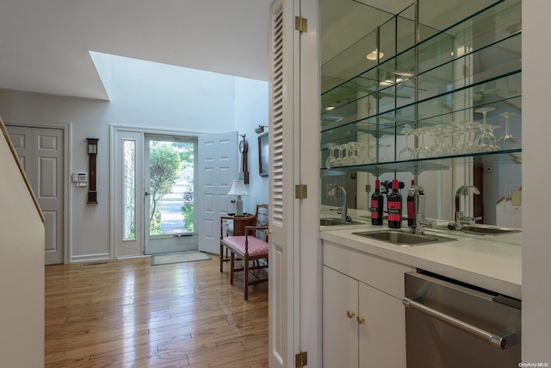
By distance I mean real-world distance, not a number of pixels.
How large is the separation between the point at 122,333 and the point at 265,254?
4.84 feet

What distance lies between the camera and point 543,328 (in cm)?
63

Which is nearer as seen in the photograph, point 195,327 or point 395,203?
point 395,203

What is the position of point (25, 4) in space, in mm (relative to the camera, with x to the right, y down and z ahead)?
(-1894, -1356, 2098)

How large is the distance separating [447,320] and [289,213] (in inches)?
33.4

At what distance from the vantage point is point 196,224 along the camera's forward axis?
5047mm

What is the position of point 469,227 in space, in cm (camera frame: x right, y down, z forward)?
(111, 25, 158)

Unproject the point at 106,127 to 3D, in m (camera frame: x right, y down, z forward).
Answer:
(-2.66, -0.88, 4.36)

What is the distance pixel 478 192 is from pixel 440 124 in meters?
0.46

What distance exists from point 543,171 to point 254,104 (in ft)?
13.3

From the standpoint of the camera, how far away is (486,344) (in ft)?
2.76

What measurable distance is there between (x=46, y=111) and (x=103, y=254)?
7.50ft

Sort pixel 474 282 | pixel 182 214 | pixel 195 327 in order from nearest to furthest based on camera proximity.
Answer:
pixel 474 282
pixel 195 327
pixel 182 214

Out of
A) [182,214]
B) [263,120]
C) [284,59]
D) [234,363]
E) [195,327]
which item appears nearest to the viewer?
[284,59]

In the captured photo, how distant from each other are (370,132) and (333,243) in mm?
1031

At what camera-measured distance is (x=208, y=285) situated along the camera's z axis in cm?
328

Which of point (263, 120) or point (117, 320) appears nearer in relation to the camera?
point (117, 320)

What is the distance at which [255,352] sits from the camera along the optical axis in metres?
2.00

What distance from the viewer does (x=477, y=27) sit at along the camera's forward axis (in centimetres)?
157

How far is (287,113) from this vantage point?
1.54 m

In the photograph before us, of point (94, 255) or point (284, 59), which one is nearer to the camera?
point (284, 59)

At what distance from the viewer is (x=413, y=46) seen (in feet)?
6.09

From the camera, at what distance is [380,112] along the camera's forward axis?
2.11 m
